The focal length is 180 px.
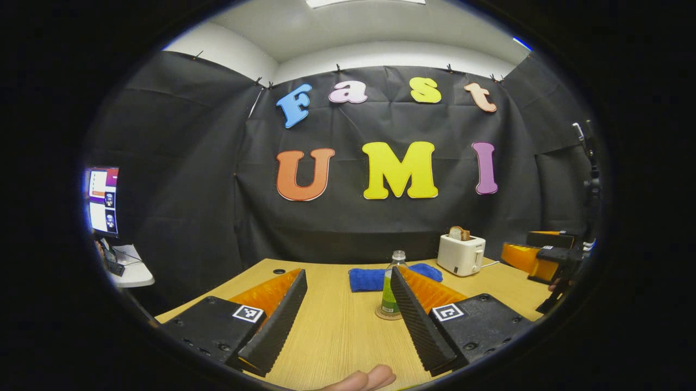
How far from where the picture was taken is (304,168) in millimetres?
775

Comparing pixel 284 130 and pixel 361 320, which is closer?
pixel 361 320

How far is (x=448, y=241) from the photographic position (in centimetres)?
56.4

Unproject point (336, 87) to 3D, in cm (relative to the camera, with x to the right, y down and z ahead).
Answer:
(-6.0, -71.7, 80.4)

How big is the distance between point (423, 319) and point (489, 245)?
34.37 inches

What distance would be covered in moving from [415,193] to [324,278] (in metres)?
0.522

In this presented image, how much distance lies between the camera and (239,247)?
2.370 feet

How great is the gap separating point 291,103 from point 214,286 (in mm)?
1192

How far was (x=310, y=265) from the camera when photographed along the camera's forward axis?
0.675m

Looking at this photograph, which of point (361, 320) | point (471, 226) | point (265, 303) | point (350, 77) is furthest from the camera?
point (350, 77)

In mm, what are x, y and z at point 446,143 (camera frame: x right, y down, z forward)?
(467, -294, 692)

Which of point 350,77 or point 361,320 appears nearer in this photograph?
point 361,320

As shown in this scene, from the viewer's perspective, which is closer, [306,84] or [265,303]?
[265,303]

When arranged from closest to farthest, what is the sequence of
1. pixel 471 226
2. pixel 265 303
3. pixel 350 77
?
pixel 265 303, pixel 471 226, pixel 350 77

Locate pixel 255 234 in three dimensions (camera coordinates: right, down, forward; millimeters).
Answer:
(-460, 209, 765)

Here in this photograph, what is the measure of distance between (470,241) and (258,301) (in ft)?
2.087

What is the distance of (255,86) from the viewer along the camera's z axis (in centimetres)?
82.0

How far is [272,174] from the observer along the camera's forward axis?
783mm

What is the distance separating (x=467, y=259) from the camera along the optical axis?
45.3cm

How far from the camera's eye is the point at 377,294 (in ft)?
1.351

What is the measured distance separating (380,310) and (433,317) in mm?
341

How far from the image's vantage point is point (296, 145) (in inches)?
31.43

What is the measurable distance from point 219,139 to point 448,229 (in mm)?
1213
